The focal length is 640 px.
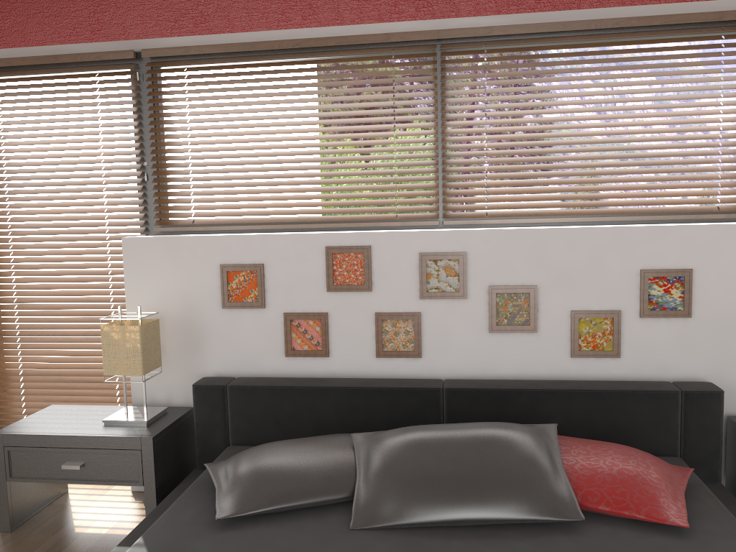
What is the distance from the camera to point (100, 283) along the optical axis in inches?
129

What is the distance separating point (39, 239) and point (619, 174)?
9.38 ft

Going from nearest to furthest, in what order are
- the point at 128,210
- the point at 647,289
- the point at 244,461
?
the point at 244,461, the point at 647,289, the point at 128,210

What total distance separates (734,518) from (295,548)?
1.35 metres

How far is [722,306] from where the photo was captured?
102 inches

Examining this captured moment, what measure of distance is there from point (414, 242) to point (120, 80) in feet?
5.53

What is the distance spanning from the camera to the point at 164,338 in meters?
2.94

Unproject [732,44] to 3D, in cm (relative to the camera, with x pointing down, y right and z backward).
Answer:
(-100, 157, -275)

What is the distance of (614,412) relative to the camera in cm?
251

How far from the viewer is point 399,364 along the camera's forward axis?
280cm

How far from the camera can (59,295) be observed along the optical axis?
10.8ft

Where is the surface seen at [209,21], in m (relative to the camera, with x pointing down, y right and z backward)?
(-1.14, -0.71, -2.87)

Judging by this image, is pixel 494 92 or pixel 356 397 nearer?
pixel 356 397

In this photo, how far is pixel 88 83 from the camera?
3152mm

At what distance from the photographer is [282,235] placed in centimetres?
281

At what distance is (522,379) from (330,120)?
1480 millimetres

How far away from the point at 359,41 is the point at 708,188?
172 centimetres

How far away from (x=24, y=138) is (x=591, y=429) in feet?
9.87

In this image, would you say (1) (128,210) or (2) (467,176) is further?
(1) (128,210)

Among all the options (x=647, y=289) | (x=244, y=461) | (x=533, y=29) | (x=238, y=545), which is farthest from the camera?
(x=533, y=29)

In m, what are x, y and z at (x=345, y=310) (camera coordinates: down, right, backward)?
(0.15, -0.10, -2.81)

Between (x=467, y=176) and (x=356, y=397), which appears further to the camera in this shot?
(x=467, y=176)

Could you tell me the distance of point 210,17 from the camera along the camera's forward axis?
2863 millimetres
